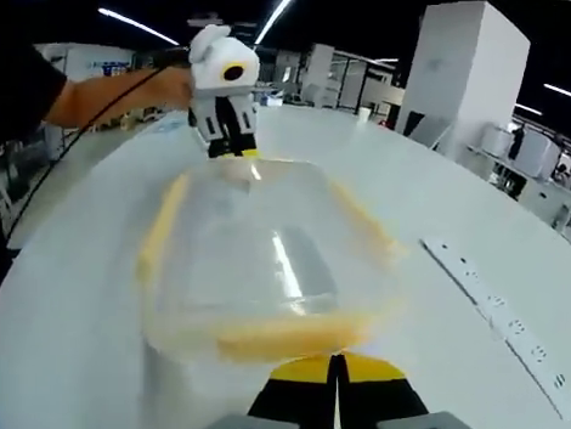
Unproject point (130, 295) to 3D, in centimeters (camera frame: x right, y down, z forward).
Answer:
(-14.0, 6.4, 18.8)

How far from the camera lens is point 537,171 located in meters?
1.329

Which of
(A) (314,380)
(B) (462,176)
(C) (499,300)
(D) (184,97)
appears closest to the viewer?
(A) (314,380)

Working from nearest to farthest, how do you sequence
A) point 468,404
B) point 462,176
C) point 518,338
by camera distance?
1. point 468,404
2. point 518,338
3. point 462,176

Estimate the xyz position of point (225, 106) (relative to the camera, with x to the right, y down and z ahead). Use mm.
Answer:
(-80, -135, 297)

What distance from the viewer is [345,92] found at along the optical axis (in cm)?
582.4

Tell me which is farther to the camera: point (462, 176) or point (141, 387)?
point (462, 176)

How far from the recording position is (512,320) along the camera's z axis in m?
0.177

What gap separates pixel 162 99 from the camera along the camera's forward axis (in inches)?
11.97

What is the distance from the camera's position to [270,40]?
5530 millimetres

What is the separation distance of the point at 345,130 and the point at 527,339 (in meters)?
0.972

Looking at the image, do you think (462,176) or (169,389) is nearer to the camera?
(169,389)

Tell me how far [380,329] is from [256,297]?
105 mm

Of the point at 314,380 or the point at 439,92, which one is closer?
the point at 314,380

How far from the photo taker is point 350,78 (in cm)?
564.2

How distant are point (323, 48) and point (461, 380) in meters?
6.932

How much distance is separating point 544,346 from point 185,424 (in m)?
0.340

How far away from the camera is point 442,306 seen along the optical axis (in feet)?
0.661

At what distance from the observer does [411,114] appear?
8.413 feet

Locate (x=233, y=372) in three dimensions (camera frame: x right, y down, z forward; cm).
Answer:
(-3.8, 10.1, 14.3)

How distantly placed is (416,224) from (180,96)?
0.378 metres

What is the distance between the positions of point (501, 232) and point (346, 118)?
122.1 centimetres

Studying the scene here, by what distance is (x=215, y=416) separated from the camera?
0.374 feet
